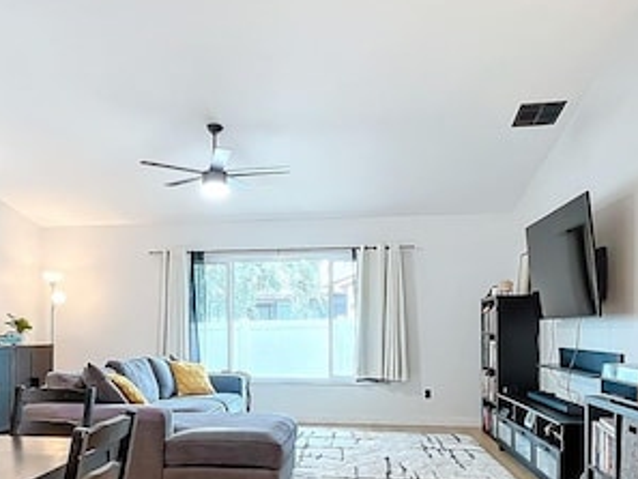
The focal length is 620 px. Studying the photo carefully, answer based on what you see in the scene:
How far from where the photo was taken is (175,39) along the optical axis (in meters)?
4.12

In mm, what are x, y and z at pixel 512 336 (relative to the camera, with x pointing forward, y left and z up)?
(5809, -1771, -930)

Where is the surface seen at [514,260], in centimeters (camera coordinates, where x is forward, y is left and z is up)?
(714, -215, -30)

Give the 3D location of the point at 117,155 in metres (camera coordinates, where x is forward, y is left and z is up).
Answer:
(5.79, 1.87, 0.73)

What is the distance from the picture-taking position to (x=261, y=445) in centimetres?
355

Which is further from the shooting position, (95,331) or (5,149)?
(95,331)

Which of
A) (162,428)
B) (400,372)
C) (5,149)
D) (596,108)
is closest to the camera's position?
(162,428)

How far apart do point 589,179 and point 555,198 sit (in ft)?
2.58

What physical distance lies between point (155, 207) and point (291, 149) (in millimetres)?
2160

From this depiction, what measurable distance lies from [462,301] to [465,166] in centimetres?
174

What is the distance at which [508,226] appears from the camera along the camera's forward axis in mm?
7264

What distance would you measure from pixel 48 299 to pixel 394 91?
17.0 ft

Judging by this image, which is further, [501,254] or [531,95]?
[501,254]

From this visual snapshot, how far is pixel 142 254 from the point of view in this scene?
7.61 meters

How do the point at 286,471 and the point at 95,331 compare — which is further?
the point at 95,331

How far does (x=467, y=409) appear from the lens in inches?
274

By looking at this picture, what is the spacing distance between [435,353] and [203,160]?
337cm

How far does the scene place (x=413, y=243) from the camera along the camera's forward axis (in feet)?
24.0

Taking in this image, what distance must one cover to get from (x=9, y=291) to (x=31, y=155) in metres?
1.97

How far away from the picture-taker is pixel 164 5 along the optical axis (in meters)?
3.81

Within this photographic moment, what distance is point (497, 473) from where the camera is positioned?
4.50 metres

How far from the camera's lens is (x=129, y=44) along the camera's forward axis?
4.16 metres

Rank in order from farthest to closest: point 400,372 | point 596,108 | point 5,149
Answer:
point 400,372 → point 5,149 → point 596,108
